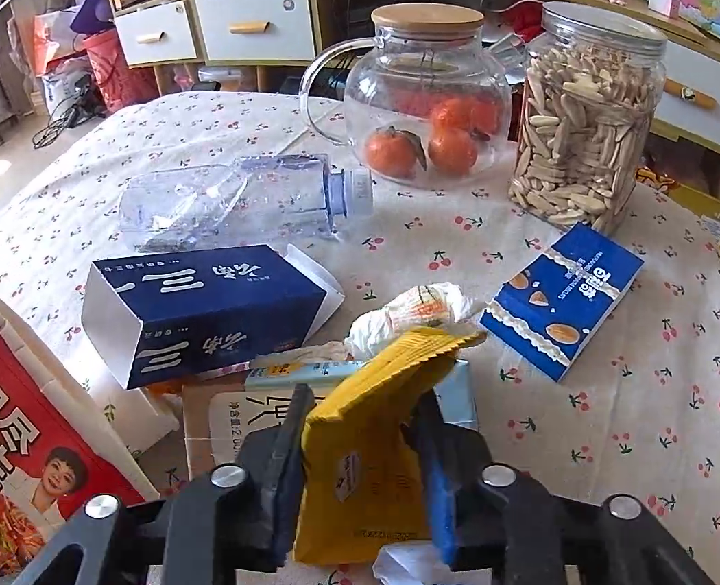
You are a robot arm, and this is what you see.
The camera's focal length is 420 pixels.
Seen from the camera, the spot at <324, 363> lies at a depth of 180 millimetres.
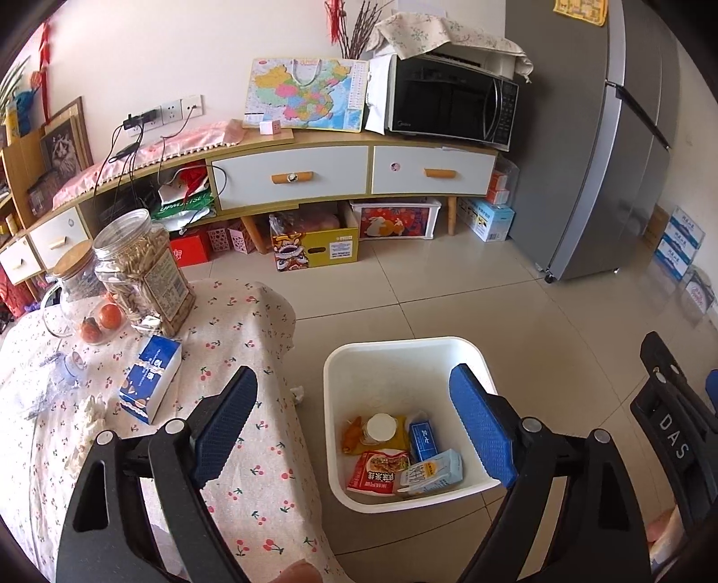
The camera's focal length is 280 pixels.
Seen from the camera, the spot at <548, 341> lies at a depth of 712 millimetres.
